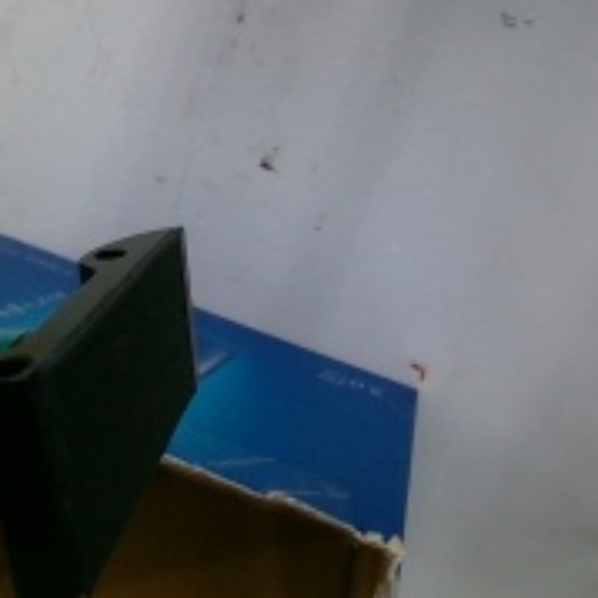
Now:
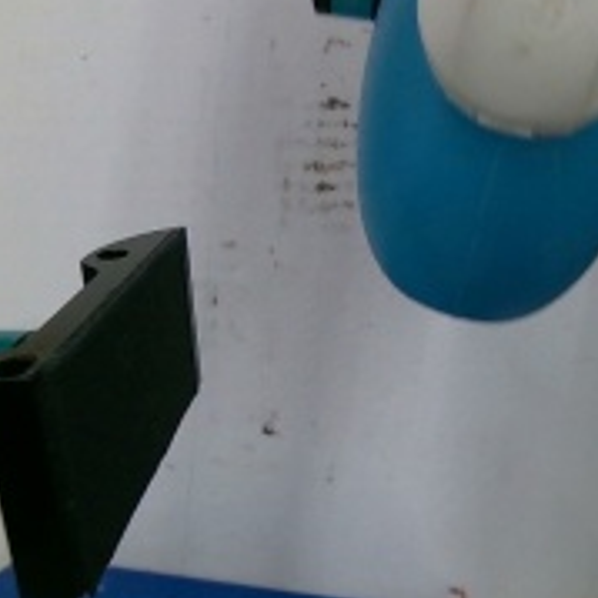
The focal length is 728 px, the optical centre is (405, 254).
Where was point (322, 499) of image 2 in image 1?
[306, 246]
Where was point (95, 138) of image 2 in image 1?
out of view
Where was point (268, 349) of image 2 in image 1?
[286, 81]
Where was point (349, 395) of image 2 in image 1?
[356, 148]
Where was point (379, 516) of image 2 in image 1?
[358, 276]
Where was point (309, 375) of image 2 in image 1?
[320, 118]
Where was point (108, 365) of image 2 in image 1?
on the gripper
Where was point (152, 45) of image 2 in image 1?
out of view
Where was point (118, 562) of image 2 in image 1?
hidden
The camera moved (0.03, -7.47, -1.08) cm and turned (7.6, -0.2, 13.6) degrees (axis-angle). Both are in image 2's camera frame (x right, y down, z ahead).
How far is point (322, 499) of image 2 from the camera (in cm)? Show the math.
Same point in image 1: (306, 246)
Lens distortion: small
Corrected for the turn = (306, 246) rotated by (-7.6, 0.2, -13.6) degrees = (320, 366)
Shift in y = 366 - 499 = -133 px
Pixels from centre = 366 - 254 = 112 px
Depth = (focal length · move down - pixels from centre · move ahead) / shift = (728 · (-7.47) - 112 · (-1.08)) / (-133) = (-5438.16 - (-120.96)) / (-133) = -5317.2 / (-133) = 40.0 cm
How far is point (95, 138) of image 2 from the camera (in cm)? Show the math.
Same point in image 1: out of view, so can't triangulate
Estimated depth ≈ 40.0 cm
